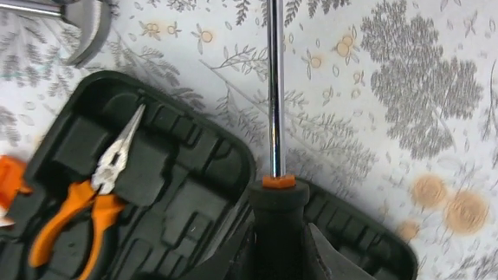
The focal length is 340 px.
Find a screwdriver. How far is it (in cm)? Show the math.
Location: (278, 198)
Opposite edges: (253, 183), (306, 183)
Size in the image = 306 - 253 = 53 px
Real size: about 2.1 cm
Distance = focal length * real size / size in the image = 340 * 2.1 / 53 = 13.5 cm
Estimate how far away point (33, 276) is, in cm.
26.3
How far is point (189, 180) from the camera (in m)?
0.255
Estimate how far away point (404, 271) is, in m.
0.275
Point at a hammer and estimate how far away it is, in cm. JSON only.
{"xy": [89, 14], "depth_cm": 24.0}
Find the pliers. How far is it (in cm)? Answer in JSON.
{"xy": [93, 192], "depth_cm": 25.3}
